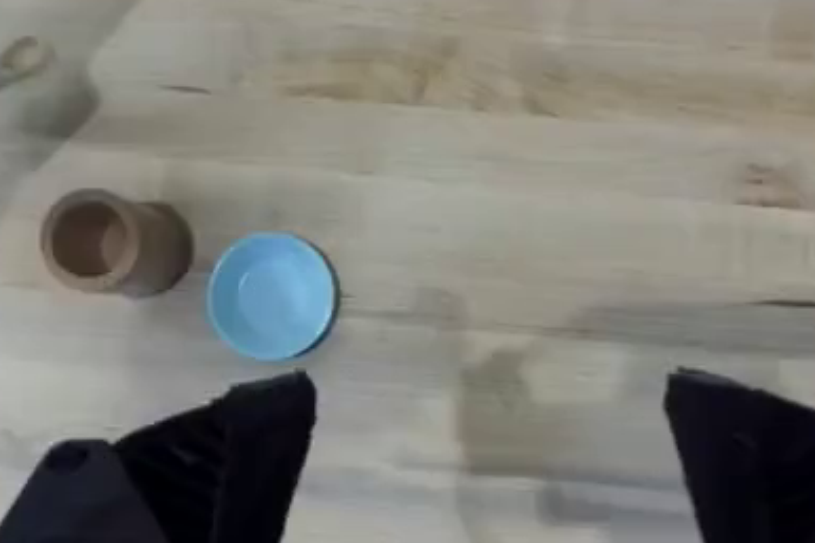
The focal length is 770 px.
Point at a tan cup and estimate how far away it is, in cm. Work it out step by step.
Pixel: (117, 244)
Edge pixels: (110, 289), (122, 197)
Size in the image = √((122 − 110)² + (289 − 197)²) = 93 px
Physical size ≈ 5.2 cm
Distance = focal length × physical size ÷ size in the image = 770 × 5.2 ÷ 93 = 43.1 cm
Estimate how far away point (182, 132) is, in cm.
49.0
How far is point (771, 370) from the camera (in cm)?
47.5
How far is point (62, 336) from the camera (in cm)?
49.0
